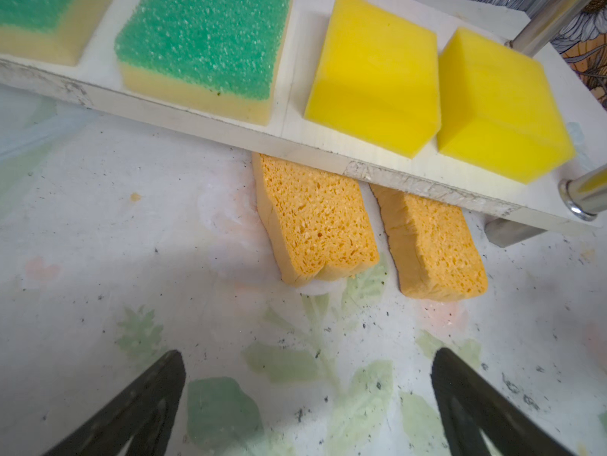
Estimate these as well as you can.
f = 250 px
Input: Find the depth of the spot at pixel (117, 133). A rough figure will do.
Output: Approximately 7 inches
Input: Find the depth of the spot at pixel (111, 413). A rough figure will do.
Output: Approximately 3 inches
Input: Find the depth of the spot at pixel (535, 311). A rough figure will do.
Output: Approximately 8 inches
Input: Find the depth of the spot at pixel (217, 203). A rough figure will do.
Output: Approximately 7 inches
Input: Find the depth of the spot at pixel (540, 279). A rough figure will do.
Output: Approximately 9 inches
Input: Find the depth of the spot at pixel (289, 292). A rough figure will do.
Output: Approximately 7 inches
